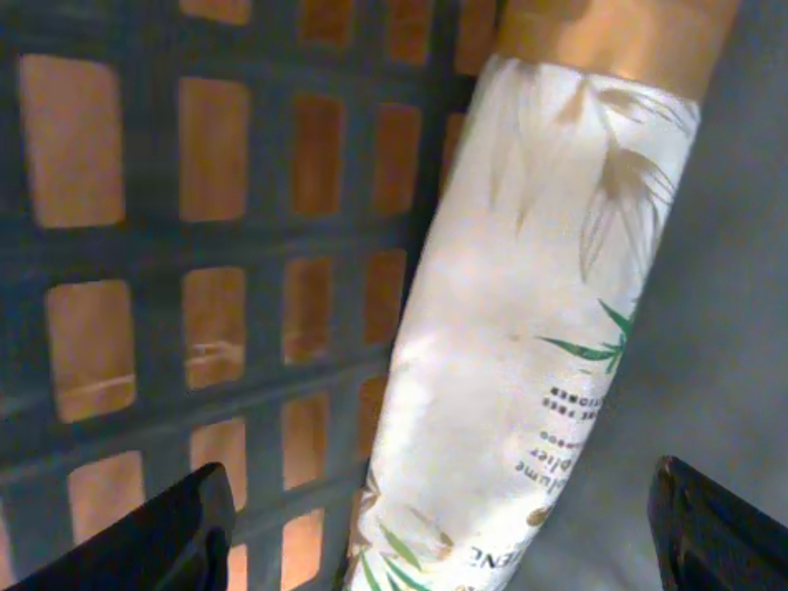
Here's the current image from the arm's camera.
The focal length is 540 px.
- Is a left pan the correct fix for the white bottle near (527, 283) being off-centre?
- no
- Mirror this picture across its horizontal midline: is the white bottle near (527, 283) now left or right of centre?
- right
